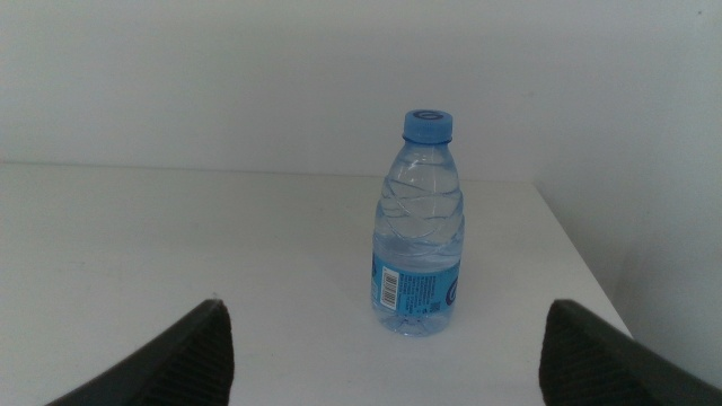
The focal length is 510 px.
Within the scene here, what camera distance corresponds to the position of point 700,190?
51.7 cm

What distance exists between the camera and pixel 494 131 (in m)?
0.61

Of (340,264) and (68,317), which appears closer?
(68,317)

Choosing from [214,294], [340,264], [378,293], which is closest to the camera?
[378,293]

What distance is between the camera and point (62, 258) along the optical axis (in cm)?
45.8

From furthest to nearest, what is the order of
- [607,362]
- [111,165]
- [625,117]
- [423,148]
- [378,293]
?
[111,165] → [625,117] → [378,293] → [423,148] → [607,362]

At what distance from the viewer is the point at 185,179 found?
2.040 ft

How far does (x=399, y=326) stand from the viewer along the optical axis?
376mm

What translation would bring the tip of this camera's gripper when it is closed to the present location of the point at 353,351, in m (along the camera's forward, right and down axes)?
(0.246, -0.007, 0.072)

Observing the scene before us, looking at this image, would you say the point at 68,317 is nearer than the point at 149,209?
Yes

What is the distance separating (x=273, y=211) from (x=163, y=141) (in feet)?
0.60

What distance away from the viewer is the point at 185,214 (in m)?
0.54

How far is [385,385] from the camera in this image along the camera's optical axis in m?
0.34

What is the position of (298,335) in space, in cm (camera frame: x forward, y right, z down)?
(37.8, -4.1, 9.6)

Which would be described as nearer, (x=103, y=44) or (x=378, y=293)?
(x=378, y=293)

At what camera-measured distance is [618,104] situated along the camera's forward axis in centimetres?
58.7

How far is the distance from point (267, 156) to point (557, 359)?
1.811ft

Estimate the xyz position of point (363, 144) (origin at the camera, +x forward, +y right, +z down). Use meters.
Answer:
(0.622, 0.012, -0.074)

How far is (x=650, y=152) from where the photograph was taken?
0.61 metres

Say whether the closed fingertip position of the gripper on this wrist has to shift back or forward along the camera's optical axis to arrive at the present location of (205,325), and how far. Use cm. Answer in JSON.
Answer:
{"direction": "back", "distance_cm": 1.7}

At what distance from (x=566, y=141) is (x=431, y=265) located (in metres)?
0.35

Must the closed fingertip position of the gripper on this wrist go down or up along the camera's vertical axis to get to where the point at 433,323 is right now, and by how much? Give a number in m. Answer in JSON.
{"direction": "down", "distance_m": 0.054}

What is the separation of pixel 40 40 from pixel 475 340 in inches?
22.11

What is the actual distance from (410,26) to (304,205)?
22.8cm

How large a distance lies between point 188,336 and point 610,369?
0.250 feet

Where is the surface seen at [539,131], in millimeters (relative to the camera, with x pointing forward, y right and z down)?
(606, 220, -88)

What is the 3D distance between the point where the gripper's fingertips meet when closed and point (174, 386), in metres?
0.05
